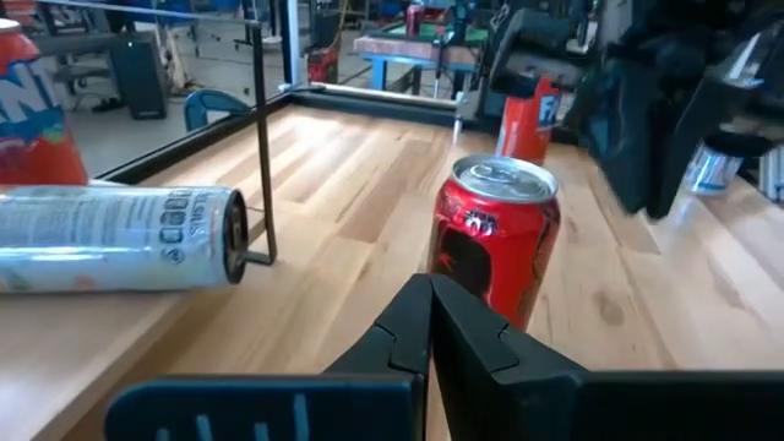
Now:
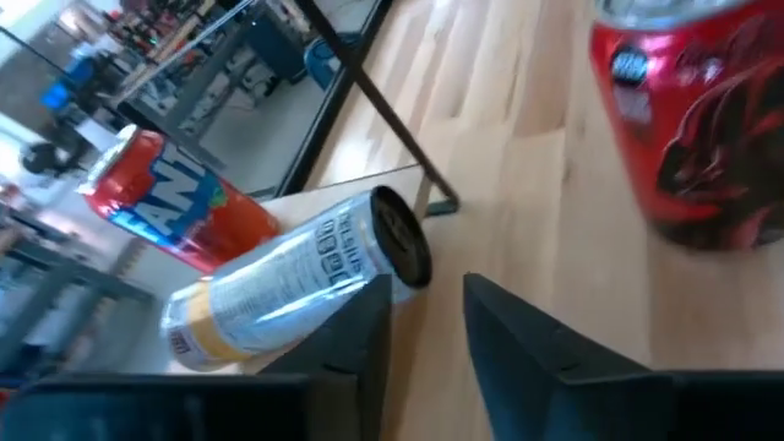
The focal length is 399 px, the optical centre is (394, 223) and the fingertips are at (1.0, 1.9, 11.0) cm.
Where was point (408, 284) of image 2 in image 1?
[227, 268]
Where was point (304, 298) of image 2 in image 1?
[126, 232]
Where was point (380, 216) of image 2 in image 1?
[229, 211]
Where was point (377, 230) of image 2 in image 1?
[225, 216]
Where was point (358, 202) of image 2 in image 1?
[217, 190]
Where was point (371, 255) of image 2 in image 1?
[212, 229]
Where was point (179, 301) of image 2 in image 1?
out of view
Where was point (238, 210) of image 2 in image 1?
[64, 156]
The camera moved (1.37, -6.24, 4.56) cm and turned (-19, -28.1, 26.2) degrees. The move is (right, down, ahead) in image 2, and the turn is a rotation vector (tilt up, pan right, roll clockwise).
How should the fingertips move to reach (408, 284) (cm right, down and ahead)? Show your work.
Match in image 1: (227, 268)
Lens distortion: small
Corrected for the turn = (227, 268) rotated by (19, 28.1, -26.2) degrees = (431, 159)
Parallax in y = 159 - 284 = -125 px
Pixels from centre = 159 - 223 = -64 px
Depth = (focal length * move down - pixels from centre * move ahead) / parallax = (399 * (-6.24) - (-64) * 4.56) / (-125) = (-2489.76 - (-291.84)) / (-125) = -2197.92 / (-125) = 17.6 cm
Right of the camera = (x - centre x) * depth / focal length = (408 - 394) * 17.6 / 399 = 0.6 cm
Down from the camera = (y - centre y) * depth / focal length = (284 - 223) * 17.6 / 399 = 2.7 cm
Offset = (right, down, depth) - fingertips = (0.6, 2.7, 17.6) - (1.0, 1.9, 11.0) = (-0.4, 0.8, 6.6) cm
Is that point where the fingertips would close? no
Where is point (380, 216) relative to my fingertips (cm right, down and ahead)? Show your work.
Match in image 1: (229, 211)
Lens distortion: small
Corrected for the turn = (229, 211) rotated by (19, 28.1, -26.2) degrees = (407, 110)
Parallax in y = 110 - 216 = -106 px
Pixels from centre = 110 - 223 = -113 px
Depth = (focal length * move down - pixels from centre * move ahead) / parallax = (399 * (-6.24) - (-113) * 4.56) / (-106) = (-2489.76 - (-515.28)) / (-106) = -1974.48 / (-106) = 18.6 cm
Right of the camera = (x - centre x) * depth / focal length = (380 - 394) * 18.6 / 399 = -0.7 cm
Down from the camera = (y - centre y) * depth / focal length = (216 - 223) * 18.6 / 399 = -0.3 cm
Offset = (right, down, depth) - fingertips = (-0.7, -0.3, 18.6) - (1.0, 1.9, 11.0) = (-1.7, -2.2, 7.6) cm
Is that point where the fingertips would close? no
